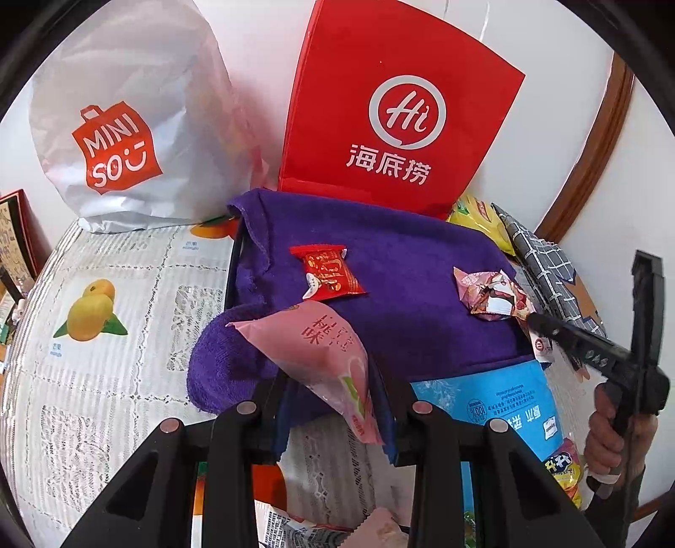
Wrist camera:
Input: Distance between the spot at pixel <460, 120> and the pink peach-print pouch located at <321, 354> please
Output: 277 mm
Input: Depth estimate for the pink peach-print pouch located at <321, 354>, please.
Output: 89 mm
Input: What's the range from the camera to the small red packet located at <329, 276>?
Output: 214 mm
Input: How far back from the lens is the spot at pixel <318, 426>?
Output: 157 mm
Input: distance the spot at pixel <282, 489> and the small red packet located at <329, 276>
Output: 165 mm
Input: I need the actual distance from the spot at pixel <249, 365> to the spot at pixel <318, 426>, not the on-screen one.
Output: 62 mm
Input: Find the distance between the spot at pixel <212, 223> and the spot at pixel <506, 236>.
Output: 460 mm
